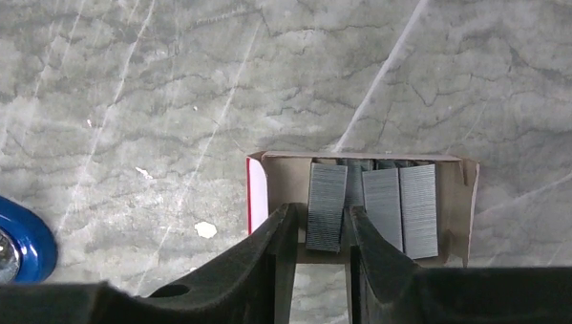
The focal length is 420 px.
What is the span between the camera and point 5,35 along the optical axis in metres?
0.14

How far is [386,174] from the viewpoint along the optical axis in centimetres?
14.3

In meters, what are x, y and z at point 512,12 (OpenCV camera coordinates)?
(0.073, -0.048, 0.126)

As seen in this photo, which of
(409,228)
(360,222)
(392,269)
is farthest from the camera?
(409,228)

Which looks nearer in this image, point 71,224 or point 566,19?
point 566,19

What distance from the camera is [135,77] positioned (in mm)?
145

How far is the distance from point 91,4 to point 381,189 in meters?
0.11

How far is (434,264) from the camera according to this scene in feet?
0.51

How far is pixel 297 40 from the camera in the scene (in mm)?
136

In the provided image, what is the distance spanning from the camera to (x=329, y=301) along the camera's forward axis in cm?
16.4

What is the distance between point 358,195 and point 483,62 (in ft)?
0.21

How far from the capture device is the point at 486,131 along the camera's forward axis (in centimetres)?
13.8

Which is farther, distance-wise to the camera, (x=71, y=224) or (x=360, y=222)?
(x=71, y=224)

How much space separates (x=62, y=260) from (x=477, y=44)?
0.562ft

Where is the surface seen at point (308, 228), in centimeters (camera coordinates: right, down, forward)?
(0.9, 2.5, 15.5)

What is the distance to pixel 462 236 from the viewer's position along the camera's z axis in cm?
14.6

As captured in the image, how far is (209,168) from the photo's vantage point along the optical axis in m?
0.15

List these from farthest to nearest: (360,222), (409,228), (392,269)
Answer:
(409,228)
(360,222)
(392,269)

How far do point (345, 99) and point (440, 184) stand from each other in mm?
47

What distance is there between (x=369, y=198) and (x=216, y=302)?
92 mm

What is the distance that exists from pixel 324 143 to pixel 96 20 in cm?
8.3

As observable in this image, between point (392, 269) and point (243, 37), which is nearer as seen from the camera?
point (392, 269)

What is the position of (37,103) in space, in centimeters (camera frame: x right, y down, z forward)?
(-8.3, -2.0, 15.1)
